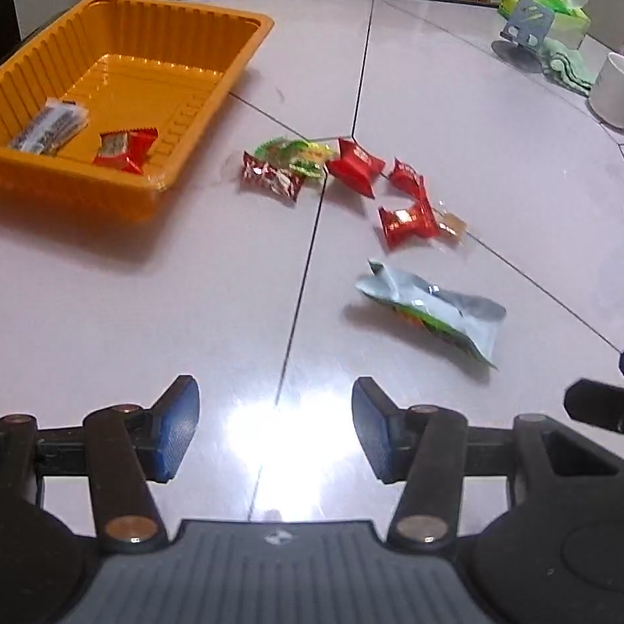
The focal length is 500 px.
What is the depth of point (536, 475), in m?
0.07
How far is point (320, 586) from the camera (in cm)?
5.0
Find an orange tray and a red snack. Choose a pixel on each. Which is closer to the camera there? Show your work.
Orange tray: at (144, 62), depth ≈ 49.9 cm
Red snack: at (284, 182), depth ≈ 39.1 cm
Depths: 39.1 < 49.9
Closer: red snack
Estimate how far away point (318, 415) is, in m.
0.29
